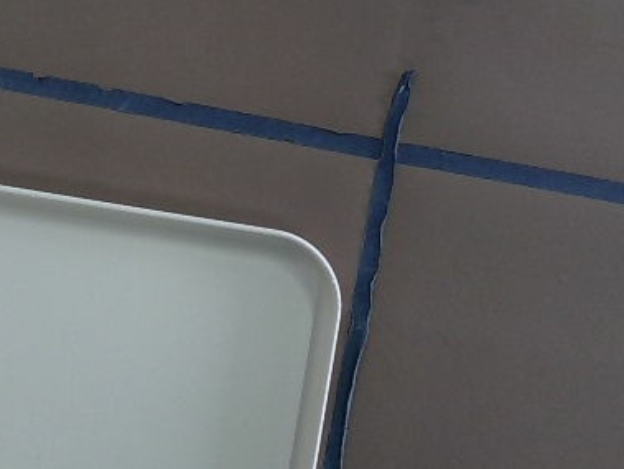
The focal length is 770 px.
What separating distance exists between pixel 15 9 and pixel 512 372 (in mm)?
287

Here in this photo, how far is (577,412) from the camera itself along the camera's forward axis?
36.9 centimetres

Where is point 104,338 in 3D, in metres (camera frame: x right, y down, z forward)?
(-0.095, 0.048, 0.348)

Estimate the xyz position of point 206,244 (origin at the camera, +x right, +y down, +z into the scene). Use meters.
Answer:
(-0.049, 0.005, 0.352)

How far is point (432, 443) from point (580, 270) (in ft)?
0.355

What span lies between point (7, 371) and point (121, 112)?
13.0 centimetres

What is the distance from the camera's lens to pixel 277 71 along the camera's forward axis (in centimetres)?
35.8

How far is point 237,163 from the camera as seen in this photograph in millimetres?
356

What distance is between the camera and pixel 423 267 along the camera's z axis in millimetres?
363

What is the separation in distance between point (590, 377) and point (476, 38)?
0.170 metres

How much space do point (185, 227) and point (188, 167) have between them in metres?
0.029

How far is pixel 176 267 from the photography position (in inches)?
13.82

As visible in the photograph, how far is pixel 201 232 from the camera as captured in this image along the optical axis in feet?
1.152

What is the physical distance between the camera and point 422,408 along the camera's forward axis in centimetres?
36.2

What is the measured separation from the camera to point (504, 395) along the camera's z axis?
1.201 ft

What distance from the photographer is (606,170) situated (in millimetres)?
372

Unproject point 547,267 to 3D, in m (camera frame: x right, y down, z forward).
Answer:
(0.111, 0.016, 0.369)

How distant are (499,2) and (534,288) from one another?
0.449 ft
